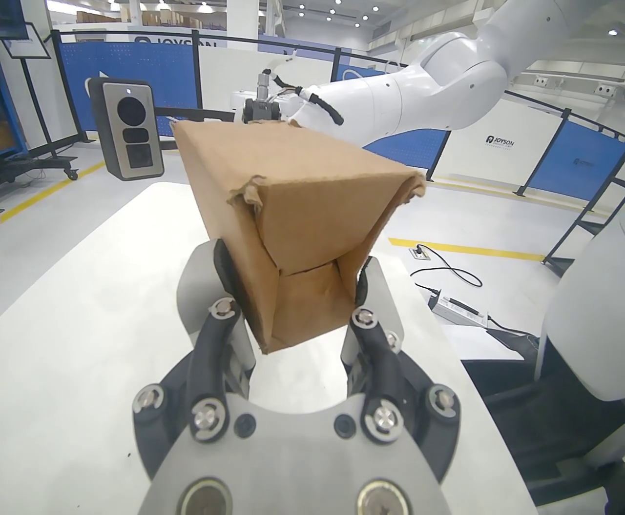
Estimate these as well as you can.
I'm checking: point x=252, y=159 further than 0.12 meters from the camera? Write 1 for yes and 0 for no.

0

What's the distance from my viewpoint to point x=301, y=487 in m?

0.046

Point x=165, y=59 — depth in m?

2.213

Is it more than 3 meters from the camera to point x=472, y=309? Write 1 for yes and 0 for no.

0

